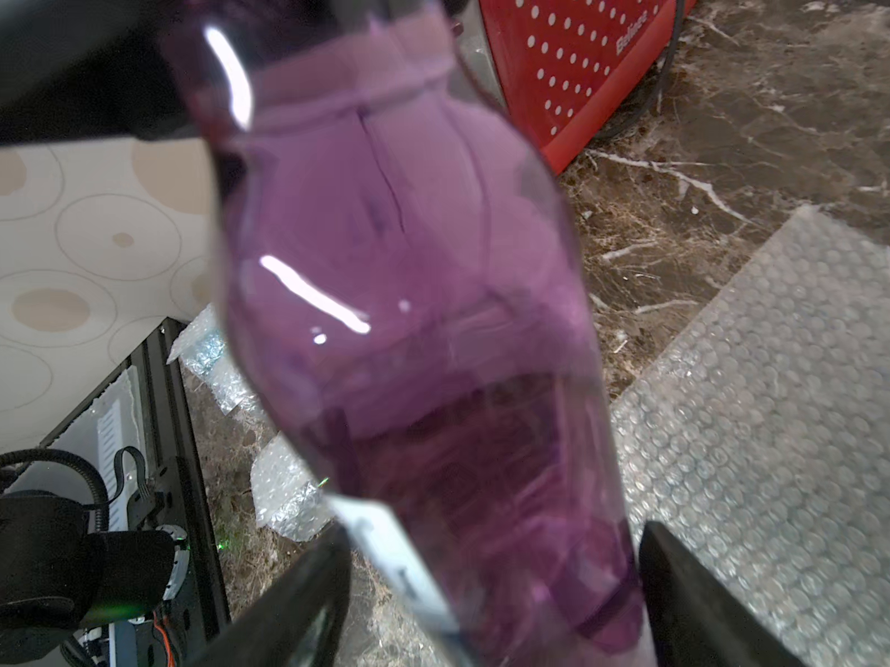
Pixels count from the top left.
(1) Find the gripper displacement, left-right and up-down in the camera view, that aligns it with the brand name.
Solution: 11.8 cm right, then 16.1 cm up
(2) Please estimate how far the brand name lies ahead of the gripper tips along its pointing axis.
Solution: roughly 33.1 cm
